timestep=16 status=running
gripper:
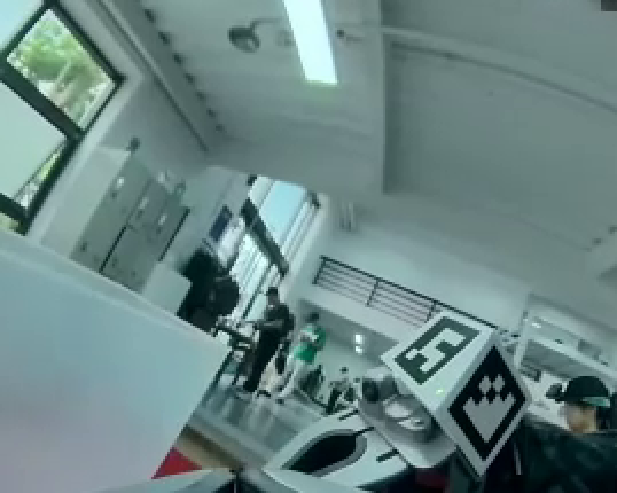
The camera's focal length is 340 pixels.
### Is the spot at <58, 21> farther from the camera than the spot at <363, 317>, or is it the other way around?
Between the spot at <58, 21> and the spot at <363, 317>, the more distant from the lens is the spot at <363, 317>.

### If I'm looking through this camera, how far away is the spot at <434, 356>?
From where the picture was taken, the spot at <434, 356> is about 0.23 metres away.

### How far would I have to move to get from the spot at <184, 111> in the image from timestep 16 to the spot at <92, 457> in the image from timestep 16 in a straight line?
The distance from the spot at <184, 111> in the image from timestep 16 to the spot at <92, 457> in the image from timestep 16 is 3.58 metres.

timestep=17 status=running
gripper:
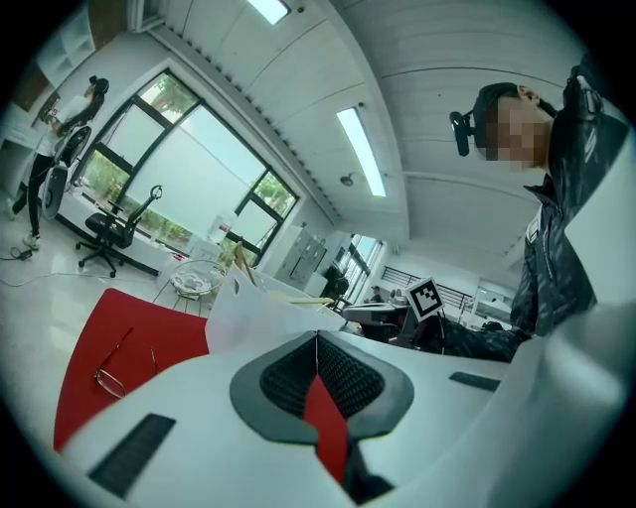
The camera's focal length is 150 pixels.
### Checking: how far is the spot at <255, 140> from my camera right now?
The spot at <255, 140> appears at a camera distance of 2.15 metres.

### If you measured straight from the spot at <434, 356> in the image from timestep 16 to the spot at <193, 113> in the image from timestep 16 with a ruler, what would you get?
The direct distance between the spot at <434, 356> in the image from timestep 16 and the spot at <193, 113> in the image from timestep 16 works out to 3.73 metres.

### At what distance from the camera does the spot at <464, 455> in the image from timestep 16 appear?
The camera is separated from the spot at <464, 455> in the image from timestep 16 by 0.19 metres.

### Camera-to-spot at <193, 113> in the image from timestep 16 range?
Along the camera's viewing axis, the spot at <193, 113> in the image from timestep 16 is 3.43 metres out.

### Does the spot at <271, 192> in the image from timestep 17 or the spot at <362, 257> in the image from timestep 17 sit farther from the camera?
As for the spot at <271, 192> in the image from timestep 17 and the spot at <362, 257> in the image from timestep 17, the farther away is the spot at <362, 257> in the image from timestep 17.

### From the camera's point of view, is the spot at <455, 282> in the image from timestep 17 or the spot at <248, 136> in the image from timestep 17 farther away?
Comparing the spot at <455, 282> in the image from timestep 17 and the spot at <248, 136> in the image from timestep 17, the more distant object is the spot at <455, 282> in the image from timestep 17.

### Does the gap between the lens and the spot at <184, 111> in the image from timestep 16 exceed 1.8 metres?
Yes.

